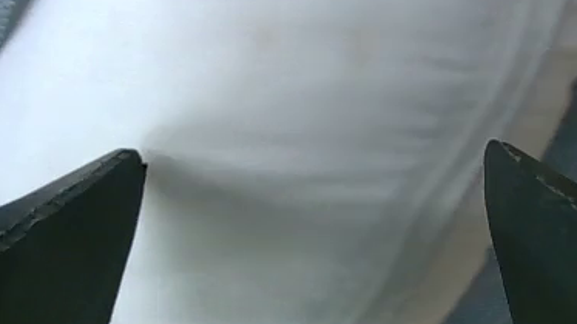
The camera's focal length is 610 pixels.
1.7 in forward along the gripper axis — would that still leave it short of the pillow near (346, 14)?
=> no
